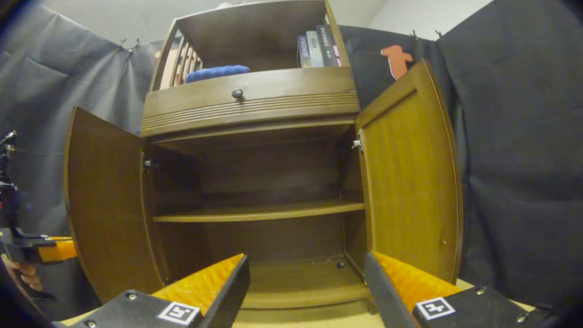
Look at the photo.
Is it the spot at (143, 171) or the spot at (223, 51) that's closer to the camera?
1. the spot at (223, 51)
2. the spot at (143, 171)
2. the spot at (143, 171)
Find the difference in distance from the camera, the spot at (329, 281) versus the wooden shoe cabinet seen at (251, 98).
1. 169 mm
2. 120 mm
2. 120 mm
How far does the spot at (397, 99) lie from the point of view of this shot?
1. 533 mm
2. 286 mm
2. 286 mm
